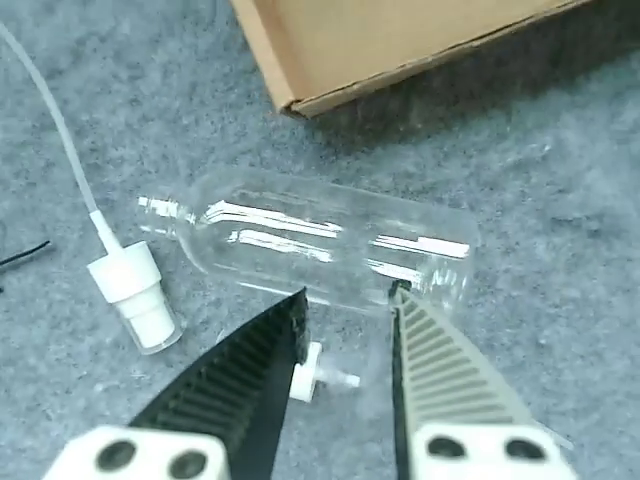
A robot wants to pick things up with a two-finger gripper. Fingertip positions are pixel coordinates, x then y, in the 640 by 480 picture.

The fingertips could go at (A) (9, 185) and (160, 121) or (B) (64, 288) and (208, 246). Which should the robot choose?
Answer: B

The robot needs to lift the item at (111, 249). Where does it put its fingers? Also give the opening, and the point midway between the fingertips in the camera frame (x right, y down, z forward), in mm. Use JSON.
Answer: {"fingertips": [[97, 296], [189, 261]], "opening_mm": 43, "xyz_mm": [-72, 16, 182]}

